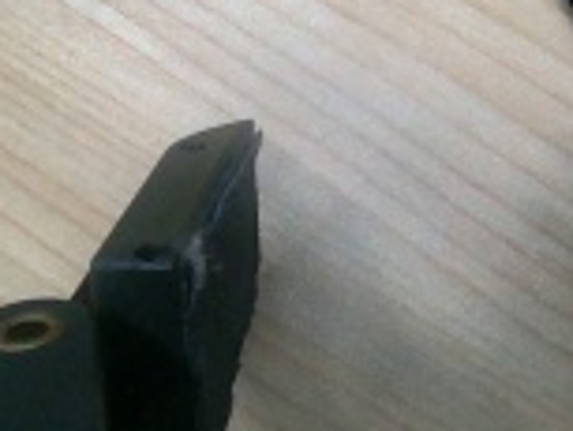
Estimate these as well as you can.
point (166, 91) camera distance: 12.7 centimeters
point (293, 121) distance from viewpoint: 12.3 centimeters
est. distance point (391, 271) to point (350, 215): 1.0 centimeters
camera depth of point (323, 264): 11.3 centimeters
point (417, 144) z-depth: 12.0 centimeters
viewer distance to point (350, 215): 11.6 centimeters
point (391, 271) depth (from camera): 11.2 centimeters
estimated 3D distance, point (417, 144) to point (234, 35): 3.5 centimeters
